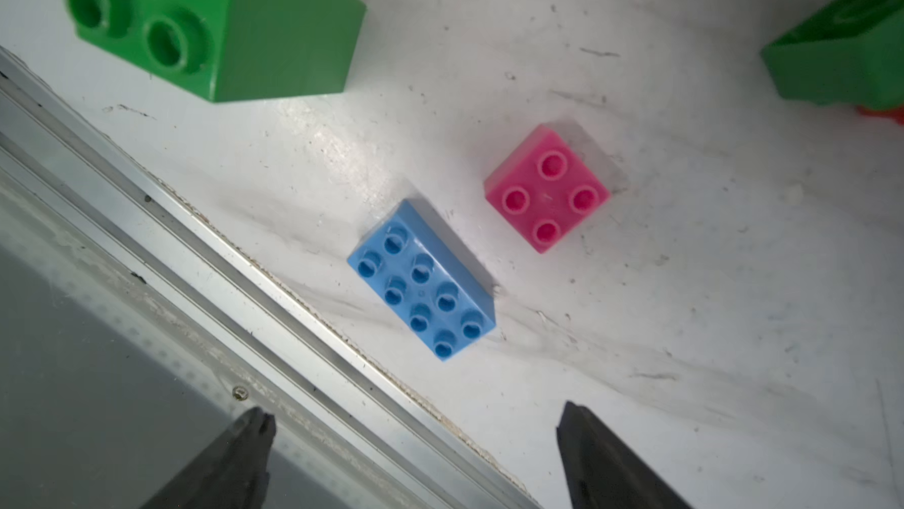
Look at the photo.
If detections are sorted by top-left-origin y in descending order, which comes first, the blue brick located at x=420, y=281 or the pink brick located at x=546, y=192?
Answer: The blue brick.
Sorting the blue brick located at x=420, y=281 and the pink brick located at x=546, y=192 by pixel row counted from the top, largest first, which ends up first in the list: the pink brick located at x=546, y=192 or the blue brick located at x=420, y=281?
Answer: The blue brick.
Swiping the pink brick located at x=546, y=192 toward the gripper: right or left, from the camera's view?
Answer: Left.
